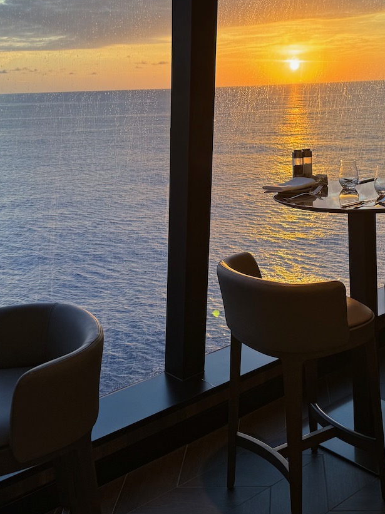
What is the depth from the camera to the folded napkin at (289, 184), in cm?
256.1
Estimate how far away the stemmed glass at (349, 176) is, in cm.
272.9
